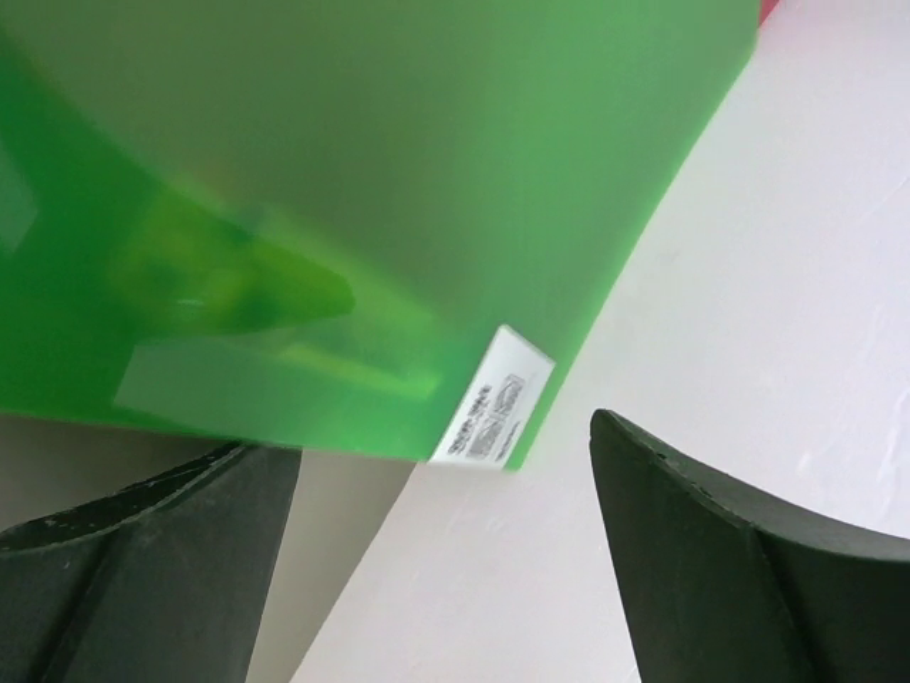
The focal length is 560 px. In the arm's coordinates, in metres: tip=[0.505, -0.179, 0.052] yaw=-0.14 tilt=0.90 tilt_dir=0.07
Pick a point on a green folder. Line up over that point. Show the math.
Green folder: pixel (282, 212)
Where the gripper would land: (384, 386)
Gap right in the picture ≈ -0.020 m
Gap up in the picture ≈ 0.061 m
Picture right, in the arm's axes = (cos(yaw), sin(yaw)) = (cos(-0.14), sin(-0.14)) = (0.990, -0.140)
Picture up, in the arm's axes = (-sin(yaw), cos(yaw)) = (0.140, 0.990)
Move = gap right × picture right + gap up × picture up = -0.020 × (0.990, -0.140) + 0.061 × (0.140, 0.990) = (-0.011, 0.063) m
Target = tip + move = (0.505, -0.179) + (-0.011, 0.063) = (0.494, -0.116) m
Length of the move = √((-0.011)² + 0.063²) = 0.064 m
Lined up to begin with (within 0.02 m)? 0.064 ≥ 0.02, so no
